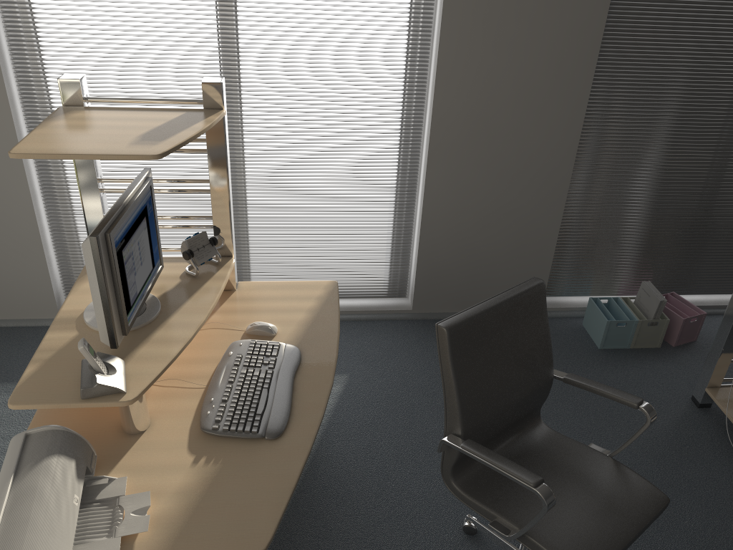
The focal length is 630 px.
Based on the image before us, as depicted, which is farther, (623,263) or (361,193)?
(623,263)

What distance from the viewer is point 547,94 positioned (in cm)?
318

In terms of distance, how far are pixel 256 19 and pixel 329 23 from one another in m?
0.34

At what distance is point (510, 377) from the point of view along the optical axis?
6.81 ft

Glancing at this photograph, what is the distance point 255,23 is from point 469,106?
3.62ft

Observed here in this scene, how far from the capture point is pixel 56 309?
3.52 metres

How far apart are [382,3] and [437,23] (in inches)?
11.2

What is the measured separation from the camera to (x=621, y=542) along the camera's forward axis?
6.10 ft

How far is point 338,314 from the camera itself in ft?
8.10

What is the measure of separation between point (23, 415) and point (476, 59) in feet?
8.88

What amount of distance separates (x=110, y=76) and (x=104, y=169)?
1.54 ft

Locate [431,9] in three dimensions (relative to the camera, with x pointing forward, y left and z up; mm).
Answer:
(2982, -304, 1246)

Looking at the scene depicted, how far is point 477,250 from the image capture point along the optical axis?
3603 mm

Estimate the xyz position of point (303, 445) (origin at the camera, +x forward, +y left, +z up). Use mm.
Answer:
(1866, 186, -502)

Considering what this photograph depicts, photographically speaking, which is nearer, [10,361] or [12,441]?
[12,441]

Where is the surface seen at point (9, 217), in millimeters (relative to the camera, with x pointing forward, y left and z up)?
(3230, 1816, 293)

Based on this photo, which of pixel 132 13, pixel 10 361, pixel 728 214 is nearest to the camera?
pixel 132 13

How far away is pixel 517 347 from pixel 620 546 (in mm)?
648

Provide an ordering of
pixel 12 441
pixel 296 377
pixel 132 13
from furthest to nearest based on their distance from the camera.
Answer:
pixel 132 13
pixel 296 377
pixel 12 441

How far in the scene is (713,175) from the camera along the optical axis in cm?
359

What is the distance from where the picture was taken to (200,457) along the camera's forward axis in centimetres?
181

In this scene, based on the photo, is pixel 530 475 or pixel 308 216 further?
pixel 308 216

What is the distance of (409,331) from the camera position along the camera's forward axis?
366 cm
